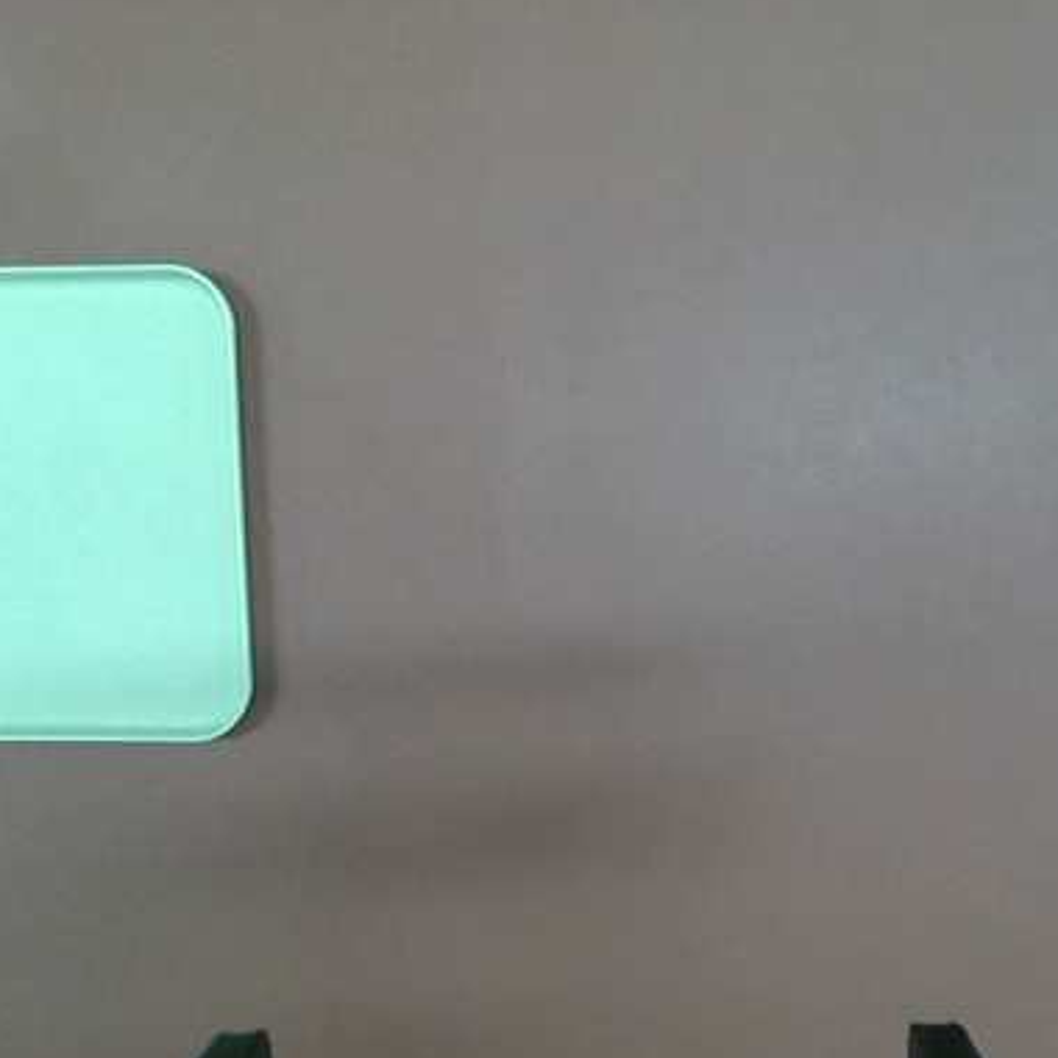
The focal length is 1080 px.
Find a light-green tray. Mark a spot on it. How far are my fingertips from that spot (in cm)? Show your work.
Where the fingertips would meet: pixel (592, 1042), depth ≈ 16.4 cm
Light-green tray: pixel (4, 449), depth ≈ 60.8 cm
Forward = object depth - fingertip depth = 60.8 - 16.4 = 44.4 cm
Right of the fingertips ≈ -36.5 cm
Down from the fingertips ≈ -17.4 cm
Total distance = sqrt(forward^2 + right^2 + down^2) = sqrt(44.4^2 + (-36.5)^2 + (-17.4)^2) = 60.1 cm
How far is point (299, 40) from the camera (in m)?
0.576
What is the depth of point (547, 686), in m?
0.615
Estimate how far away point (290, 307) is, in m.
0.594
